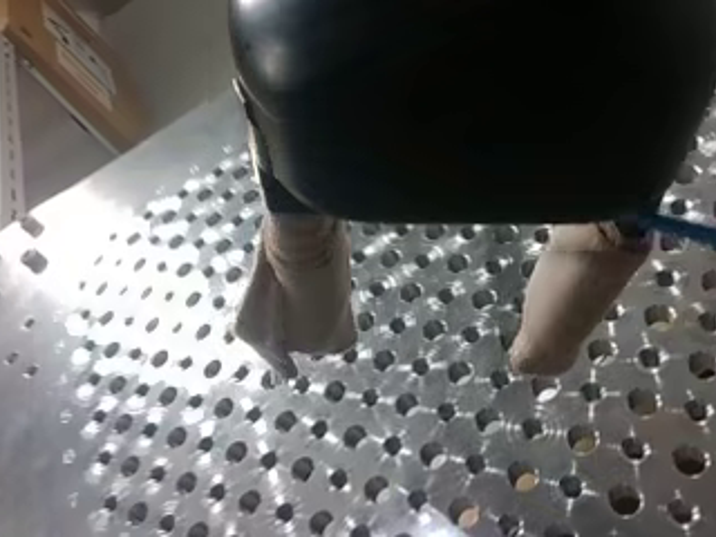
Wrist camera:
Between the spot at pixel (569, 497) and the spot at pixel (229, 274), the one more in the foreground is the spot at pixel (569, 497).
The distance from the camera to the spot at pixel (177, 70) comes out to 182.7 centimetres.
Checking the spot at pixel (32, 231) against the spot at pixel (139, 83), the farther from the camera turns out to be the spot at pixel (139, 83).
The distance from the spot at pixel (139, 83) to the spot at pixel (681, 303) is 185.6 centimetres.
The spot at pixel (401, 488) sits 20.1 centimetres from the camera.
